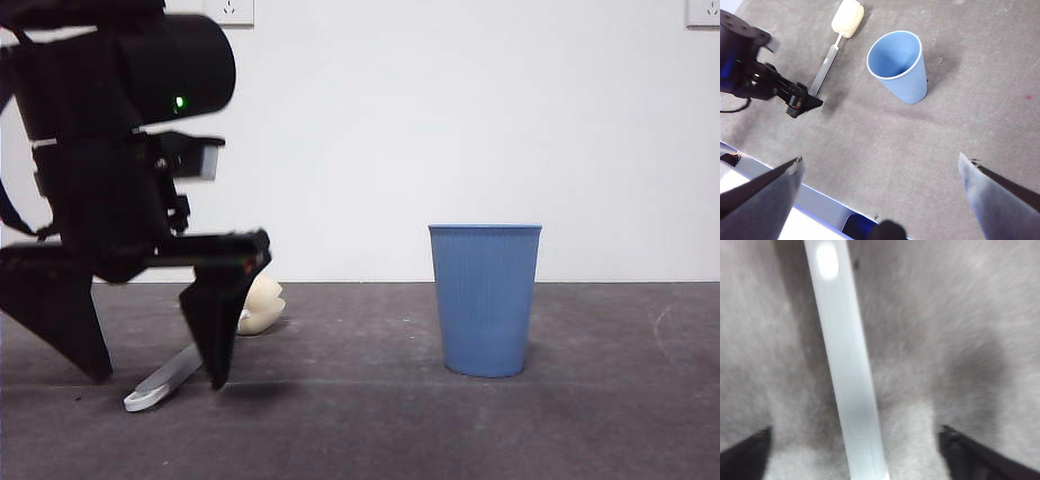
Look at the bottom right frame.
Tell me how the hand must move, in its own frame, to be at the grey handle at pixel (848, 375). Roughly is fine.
4mm left, 30mm up and 5mm forward in the gripper frame.
